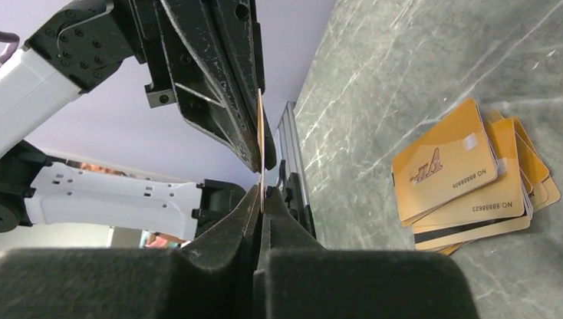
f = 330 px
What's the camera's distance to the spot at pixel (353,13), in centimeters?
44.5
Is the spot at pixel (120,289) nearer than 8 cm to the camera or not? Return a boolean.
True
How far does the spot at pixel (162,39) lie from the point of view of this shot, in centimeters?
18.3
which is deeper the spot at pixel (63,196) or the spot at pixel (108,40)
spot at pixel (63,196)
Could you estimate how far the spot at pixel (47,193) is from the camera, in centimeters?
38.1
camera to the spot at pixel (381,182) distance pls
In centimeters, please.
30.9
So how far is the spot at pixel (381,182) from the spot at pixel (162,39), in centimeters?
22.1
